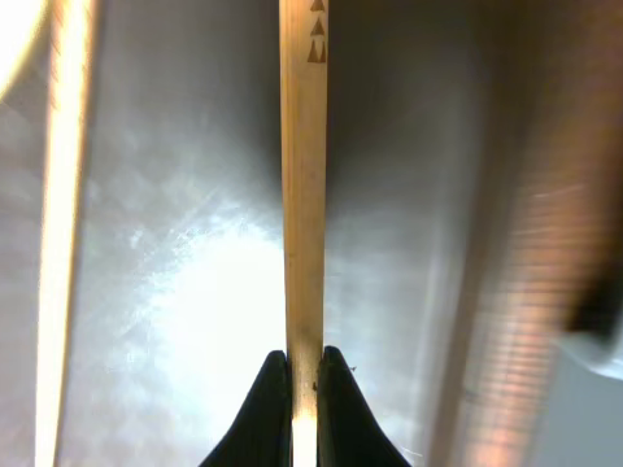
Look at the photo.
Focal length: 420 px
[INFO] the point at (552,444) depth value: 0.160 m
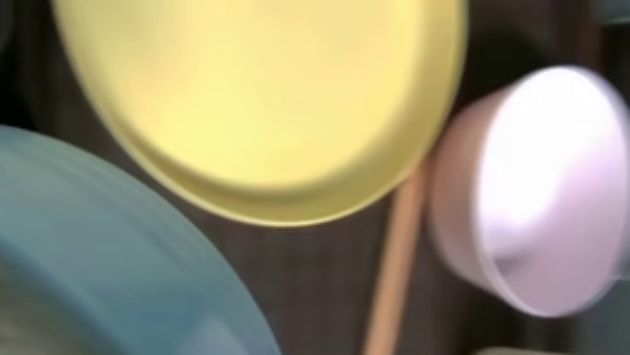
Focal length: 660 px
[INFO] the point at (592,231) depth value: 0.358 m
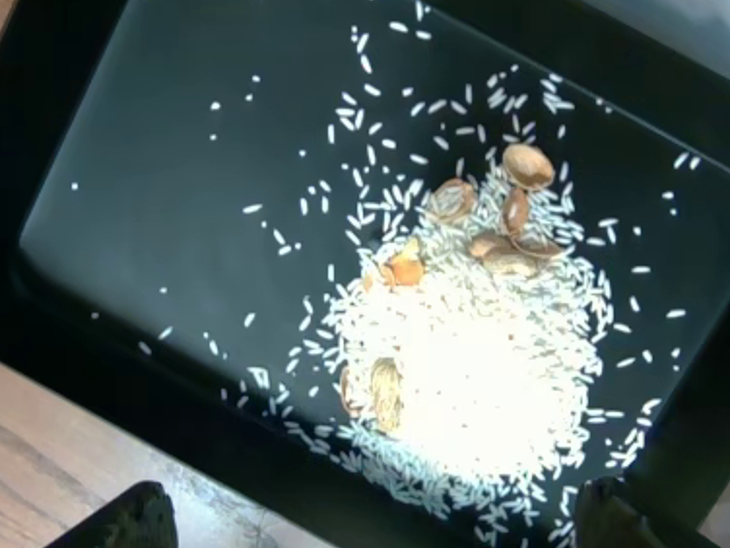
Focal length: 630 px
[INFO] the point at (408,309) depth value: 0.233 m
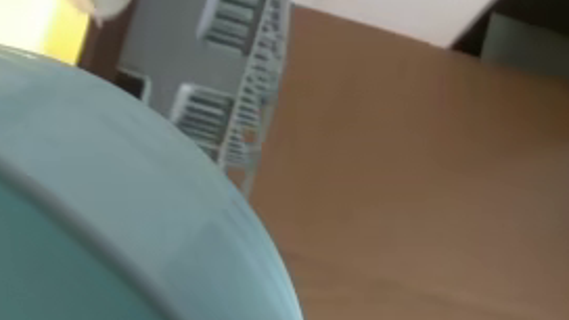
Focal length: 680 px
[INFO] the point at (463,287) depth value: 1.127 m
